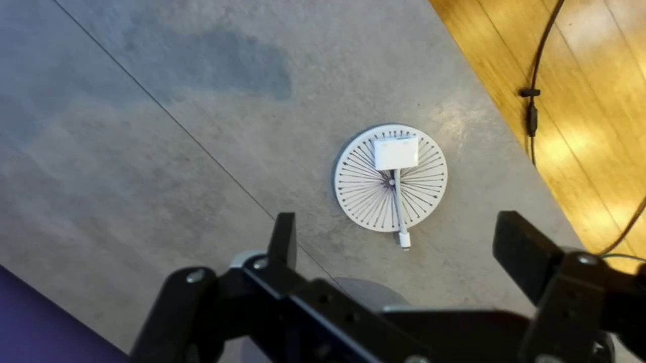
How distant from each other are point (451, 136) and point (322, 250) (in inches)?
6.43

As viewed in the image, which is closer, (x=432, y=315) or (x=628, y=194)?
(x=432, y=315)

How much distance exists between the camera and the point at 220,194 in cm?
33.9

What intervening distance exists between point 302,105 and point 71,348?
34.0 centimetres

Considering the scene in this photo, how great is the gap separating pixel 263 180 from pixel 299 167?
0.115ft

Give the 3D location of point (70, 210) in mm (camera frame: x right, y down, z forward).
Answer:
(-231, 25, 337)

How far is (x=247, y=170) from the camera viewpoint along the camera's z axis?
0.333 meters

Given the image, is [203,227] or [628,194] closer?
[203,227]

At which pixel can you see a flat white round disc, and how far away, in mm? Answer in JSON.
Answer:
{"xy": [358, 186], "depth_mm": 336}

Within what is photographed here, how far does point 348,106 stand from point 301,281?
0.775 feet

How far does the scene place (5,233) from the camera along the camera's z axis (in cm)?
34.1

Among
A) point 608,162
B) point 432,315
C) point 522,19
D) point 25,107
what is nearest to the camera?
point 432,315

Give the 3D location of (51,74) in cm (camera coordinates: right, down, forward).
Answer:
(-21.8, -8.7, 29.6)

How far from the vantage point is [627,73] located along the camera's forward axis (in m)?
1.089

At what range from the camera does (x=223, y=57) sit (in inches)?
11.74

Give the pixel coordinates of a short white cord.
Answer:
(398,194)

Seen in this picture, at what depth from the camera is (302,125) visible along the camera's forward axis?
0.322m

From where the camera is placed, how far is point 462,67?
31.3cm

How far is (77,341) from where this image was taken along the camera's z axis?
38.1cm
